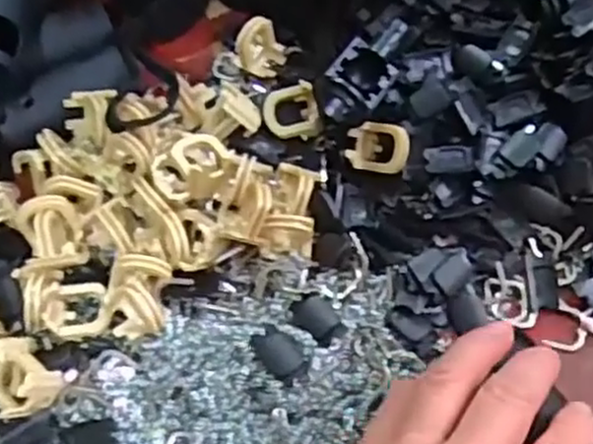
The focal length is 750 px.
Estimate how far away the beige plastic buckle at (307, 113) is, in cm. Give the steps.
Endpoints: (262, 110), (318, 110)
Actual span ≈ 2.5 cm
Span in pixels = 318 - 262 = 56 px
Depth = focal length * actual span / span in pixels = 750 * 2.5 / 56 = 33.5 cm
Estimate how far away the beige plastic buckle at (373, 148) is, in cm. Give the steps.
Endpoints: (343, 152), (409, 152)
Actual span ≈ 2.9 cm
Span in pixels = 409 - 343 = 66 px
Depth = focal length * actual span / span in pixels = 750 * 2.9 / 66 = 33.0 cm
